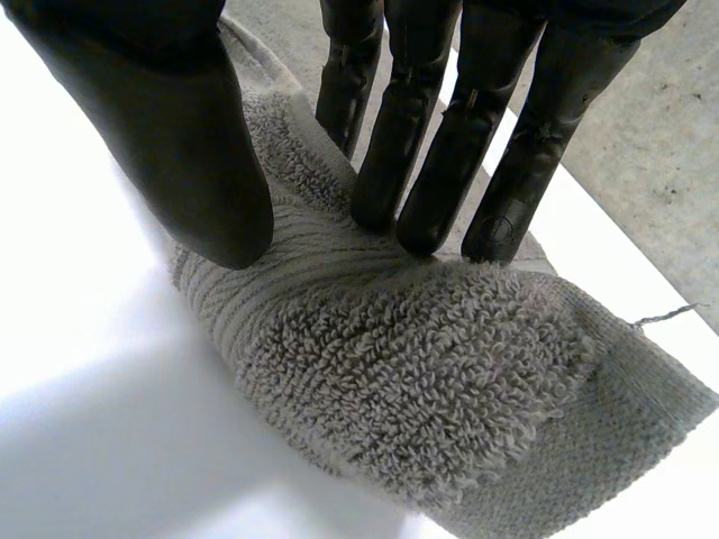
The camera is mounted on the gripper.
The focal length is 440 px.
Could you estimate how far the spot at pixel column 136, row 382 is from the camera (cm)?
14.7 cm
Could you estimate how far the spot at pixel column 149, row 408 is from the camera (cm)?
14.5 cm
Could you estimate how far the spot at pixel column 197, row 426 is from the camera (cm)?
14.9 cm
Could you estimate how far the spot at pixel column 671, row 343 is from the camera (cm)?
49.7 cm
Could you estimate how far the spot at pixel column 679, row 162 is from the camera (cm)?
56.4 cm
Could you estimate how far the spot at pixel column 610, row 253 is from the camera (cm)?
55.5 cm
